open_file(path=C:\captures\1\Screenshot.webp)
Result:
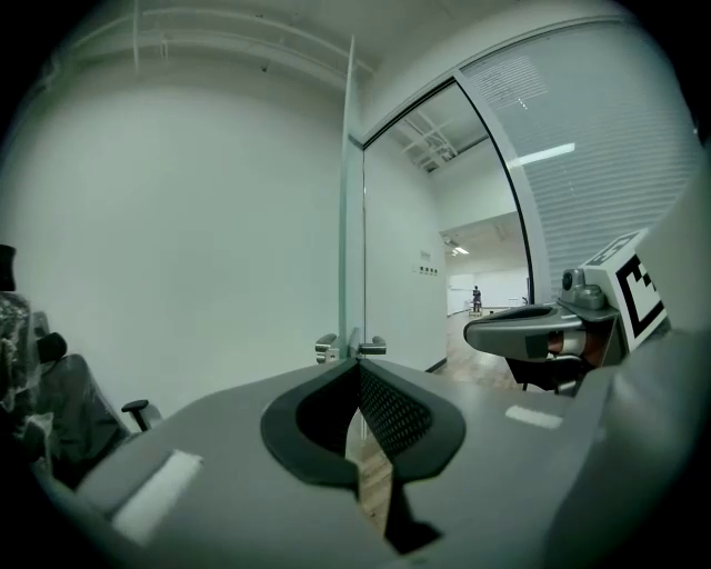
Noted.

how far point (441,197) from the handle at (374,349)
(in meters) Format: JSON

{"answer_m": 2.956}

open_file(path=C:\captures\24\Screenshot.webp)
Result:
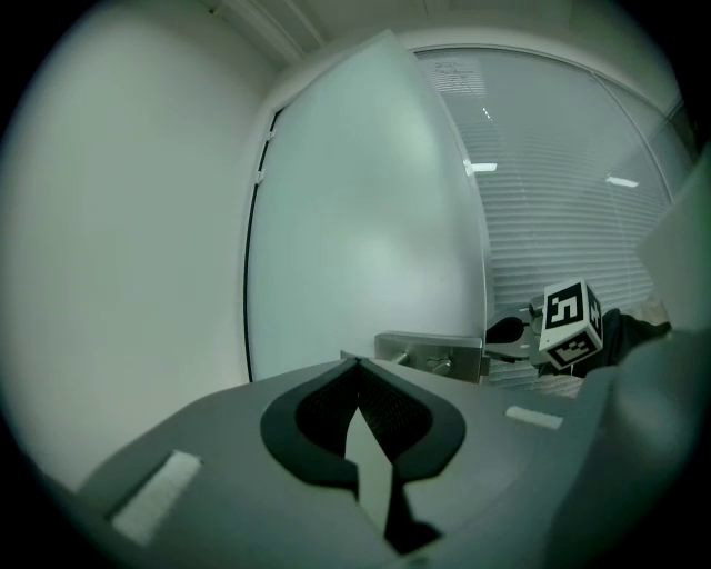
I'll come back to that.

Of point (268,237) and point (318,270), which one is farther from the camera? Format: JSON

{"answer": "point (268,237)"}

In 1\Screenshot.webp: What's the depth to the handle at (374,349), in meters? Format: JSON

{"answer_m": 0.279}

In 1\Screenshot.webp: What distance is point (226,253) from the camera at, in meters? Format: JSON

{"answer_m": 0.782}

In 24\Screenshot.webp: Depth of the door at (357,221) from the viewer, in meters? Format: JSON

{"answer_m": 0.479}

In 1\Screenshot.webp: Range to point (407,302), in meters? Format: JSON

{"answer_m": 1.710}

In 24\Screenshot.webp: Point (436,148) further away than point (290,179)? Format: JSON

{"answer": false}

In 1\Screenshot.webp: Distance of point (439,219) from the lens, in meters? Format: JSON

{"answer_m": 2.487}

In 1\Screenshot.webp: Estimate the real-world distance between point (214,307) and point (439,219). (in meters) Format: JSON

{"answer_m": 2.982}

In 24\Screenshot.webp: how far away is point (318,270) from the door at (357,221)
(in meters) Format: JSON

{"answer_m": 0.197}

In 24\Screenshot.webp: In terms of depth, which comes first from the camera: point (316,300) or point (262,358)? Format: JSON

{"answer": "point (316,300)"}

